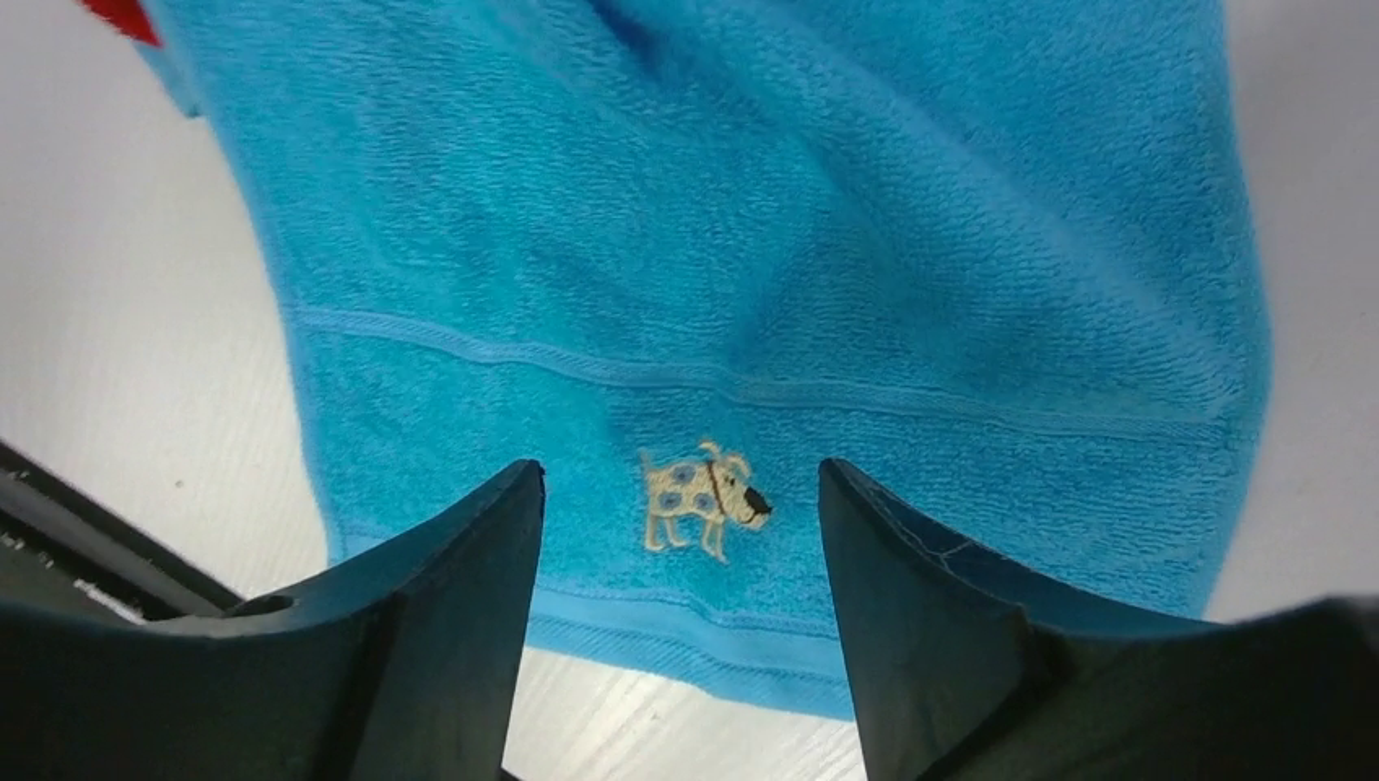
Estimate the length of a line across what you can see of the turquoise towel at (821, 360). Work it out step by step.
Physical size ≈ 24.0 cm
Endpoints: (291, 360), (1267, 360)
Apparent size = 1267 − 291 = 976 px
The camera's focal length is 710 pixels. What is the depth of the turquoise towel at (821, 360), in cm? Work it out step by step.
Distance = focal length × physical size / apparent size = 710 × 24.0 / 976 = 17.5 cm
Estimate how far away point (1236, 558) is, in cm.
15.7
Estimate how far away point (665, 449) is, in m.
0.184
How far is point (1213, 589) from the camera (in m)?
0.161
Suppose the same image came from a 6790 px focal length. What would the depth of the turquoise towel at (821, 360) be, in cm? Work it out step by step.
Distance = focal length × physical size / apparent size = 6790 × 24.0 / 976 = 167.0 cm
